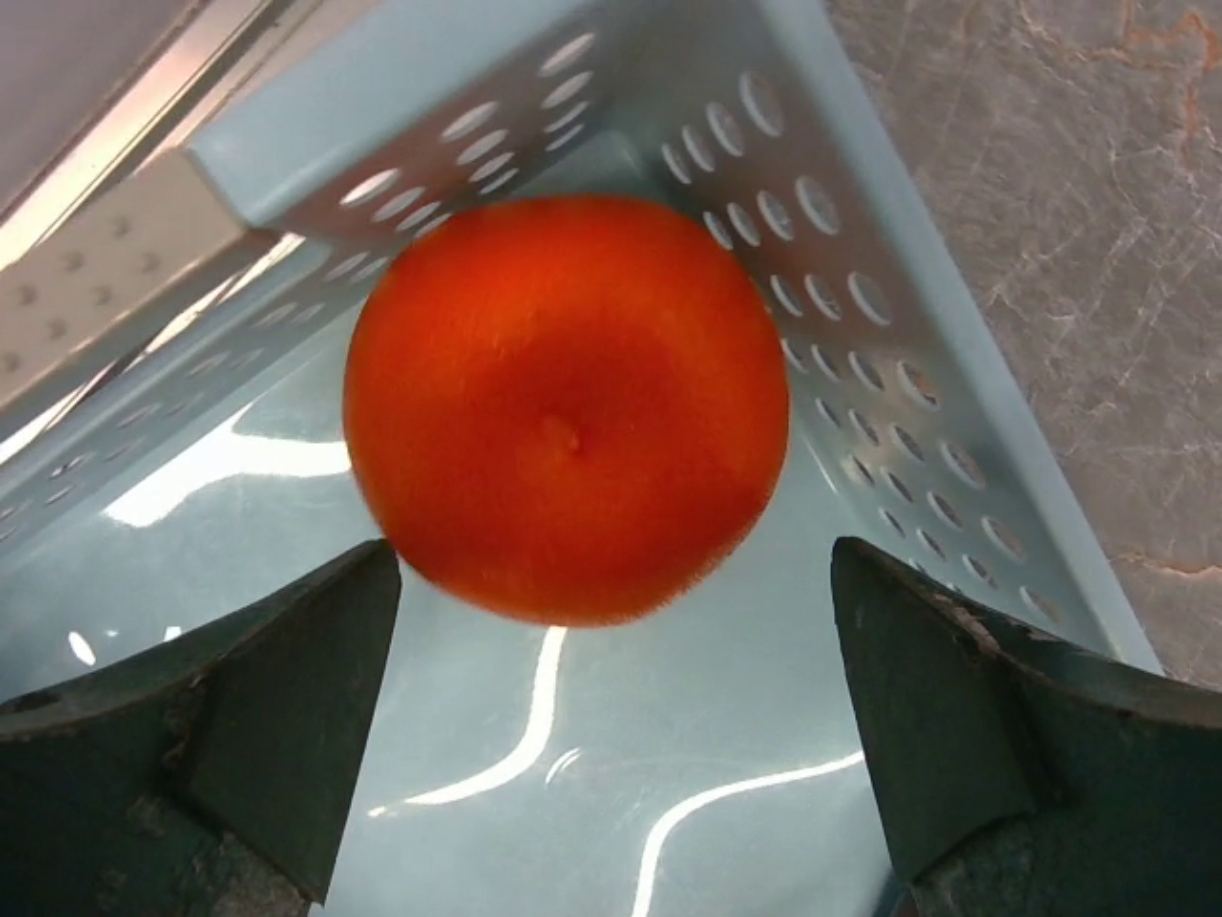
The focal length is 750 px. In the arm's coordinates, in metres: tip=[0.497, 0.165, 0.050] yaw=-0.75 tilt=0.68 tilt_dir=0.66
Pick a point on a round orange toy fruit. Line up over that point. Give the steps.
Round orange toy fruit: at (566, 396)
Going straight down, the gripper lands at: (610, 553)
Offset right in the picture ≈ -0.010 m
Offset up in the picture ≈ 0.036 m
Picture right, in the arm's axes = (cos(yaw), sin(yaw)) = (cos(-0.75), sin(-0.75)) = (0.732, -0.682)
Picture up, in the arm's axes = (-sin(yaw), cos(yaw)) = (0.682, 0.732)
Move = offset right * picture right + offset up * picture up = -0.010 * (0.732, -0.682) + 0.036 * (0.682, 0.732) = (0.017, 0.033) m
New position = tip + move = (0.497, 0.165) + (0.017, 0.033) = (0.514, 0.198) m
Length of the move = sqrt(0.017^2 + 0.033^2) = 0.037 m
Lined up before the move (within 0.02 m)? 0.037 >= 0.02, so no
